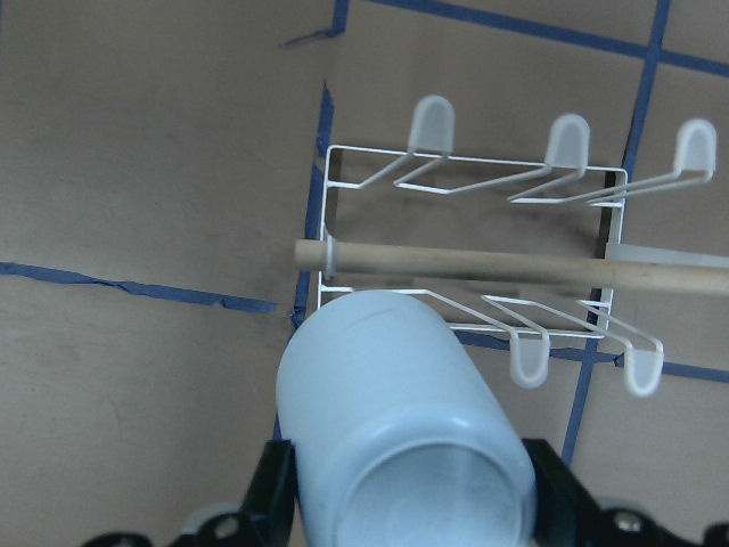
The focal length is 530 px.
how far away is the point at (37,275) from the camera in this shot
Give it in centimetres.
About 39 cm from the camera.
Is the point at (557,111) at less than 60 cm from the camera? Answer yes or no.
yes
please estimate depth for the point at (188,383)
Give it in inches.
It's roughly 16 in from the lens.
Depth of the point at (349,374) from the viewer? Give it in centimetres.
14 cm, roughly.
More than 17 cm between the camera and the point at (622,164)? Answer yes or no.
yes
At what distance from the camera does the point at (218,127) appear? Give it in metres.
That's 0.38 m.
